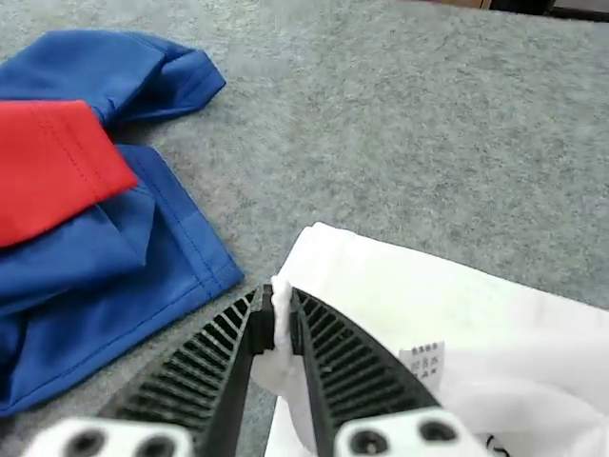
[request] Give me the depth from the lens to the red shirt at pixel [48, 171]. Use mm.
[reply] Around 181 mm
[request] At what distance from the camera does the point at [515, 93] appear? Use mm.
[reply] Around 269 mm
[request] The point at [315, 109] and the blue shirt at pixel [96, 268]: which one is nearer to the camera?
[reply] The blue shirt at pixel [96, 268]
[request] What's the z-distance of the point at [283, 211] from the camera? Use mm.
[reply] Around 225 mm
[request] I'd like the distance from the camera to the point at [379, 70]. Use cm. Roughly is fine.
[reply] Around 28 cm
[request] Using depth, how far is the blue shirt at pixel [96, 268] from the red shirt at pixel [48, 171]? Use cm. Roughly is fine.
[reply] Around 5 cm
